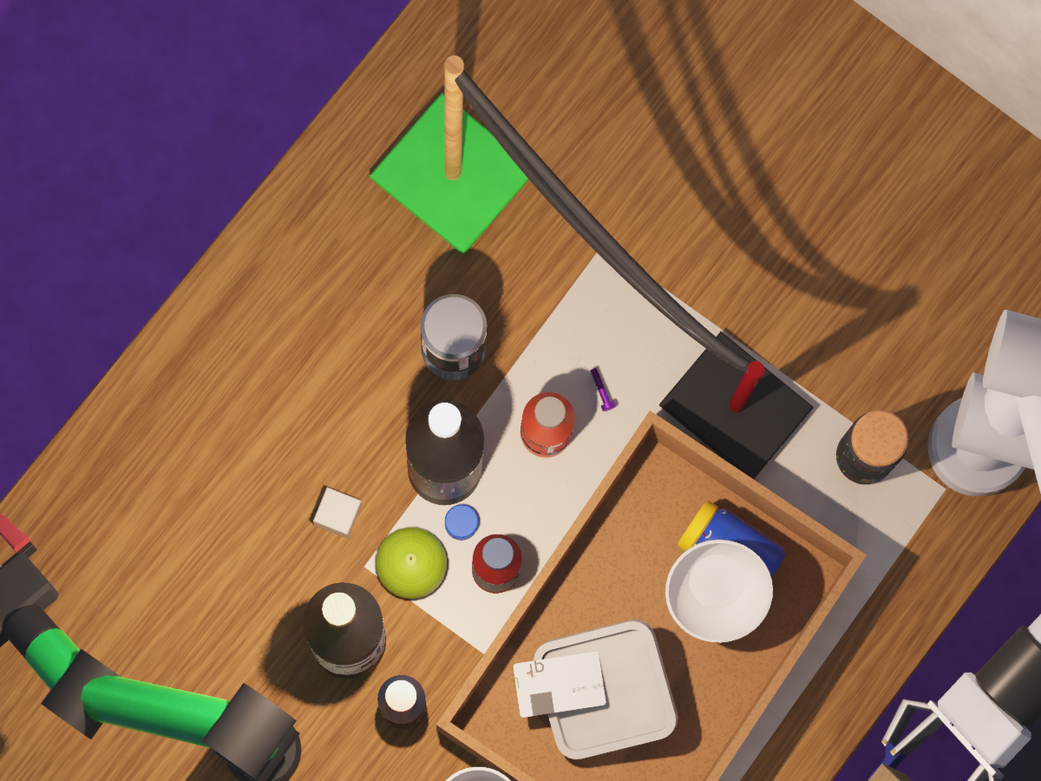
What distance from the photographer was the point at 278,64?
4.190 metres

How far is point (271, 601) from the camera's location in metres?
3.121

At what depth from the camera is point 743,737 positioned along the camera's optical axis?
3033mm

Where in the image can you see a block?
(337, 513)

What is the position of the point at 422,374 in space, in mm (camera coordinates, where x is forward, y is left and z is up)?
(3167, 101, 17)

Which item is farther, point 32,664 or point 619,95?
point 619,95

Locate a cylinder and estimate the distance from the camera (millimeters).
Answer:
[461,522], 3119 millimeters

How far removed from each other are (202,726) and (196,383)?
0.525 metres

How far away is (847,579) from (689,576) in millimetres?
158

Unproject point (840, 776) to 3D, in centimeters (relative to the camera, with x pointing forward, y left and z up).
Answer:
(403.6, -41.9, -50.6)

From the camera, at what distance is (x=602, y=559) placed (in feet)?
10.282

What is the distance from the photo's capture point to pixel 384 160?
3190mm

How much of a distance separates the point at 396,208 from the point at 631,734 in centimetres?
59.8

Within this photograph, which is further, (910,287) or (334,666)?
(910,287)

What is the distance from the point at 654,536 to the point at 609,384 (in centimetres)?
16.4

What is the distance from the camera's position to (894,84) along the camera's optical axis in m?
3.235

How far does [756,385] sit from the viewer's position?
3.158m

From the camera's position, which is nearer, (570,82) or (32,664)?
(32,664)

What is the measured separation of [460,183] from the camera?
3188mm
